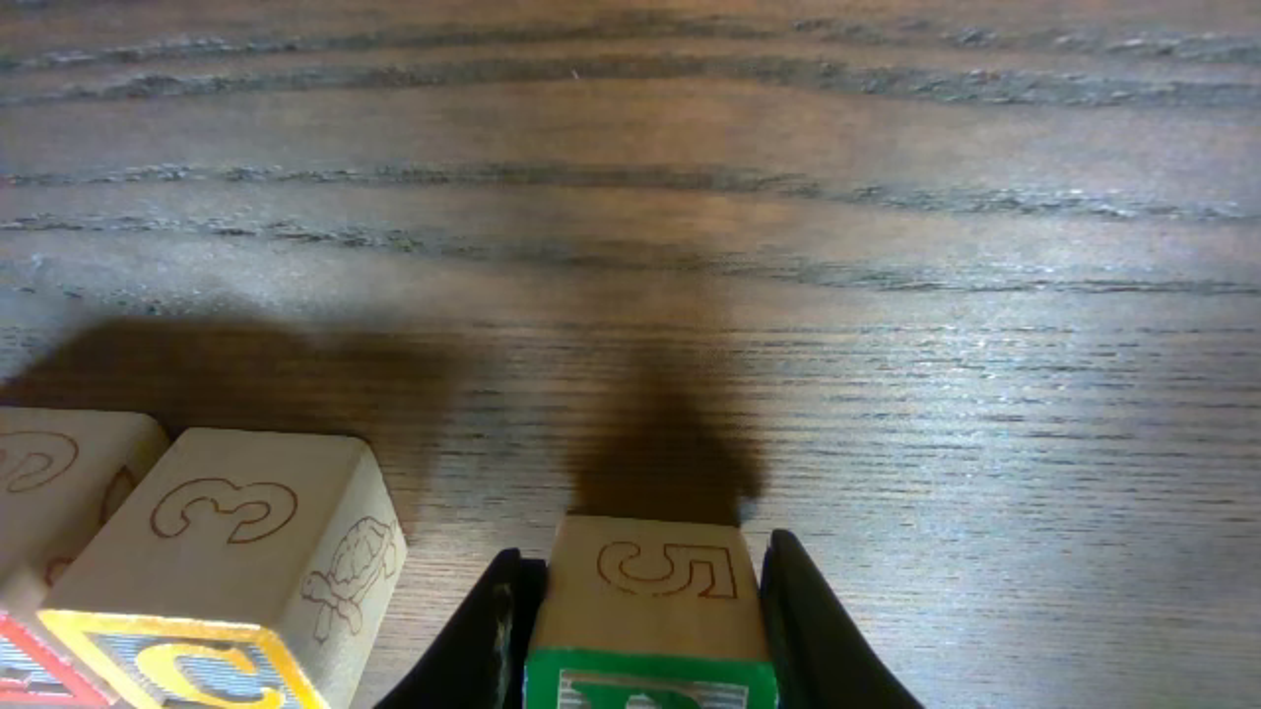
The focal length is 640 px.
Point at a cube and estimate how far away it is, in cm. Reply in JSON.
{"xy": [651, 633], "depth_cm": 7.8}
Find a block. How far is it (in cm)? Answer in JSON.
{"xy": [217, 603], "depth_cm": 7.4}
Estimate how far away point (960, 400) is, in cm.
8.2
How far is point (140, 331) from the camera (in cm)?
8.5
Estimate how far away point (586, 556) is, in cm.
9.0
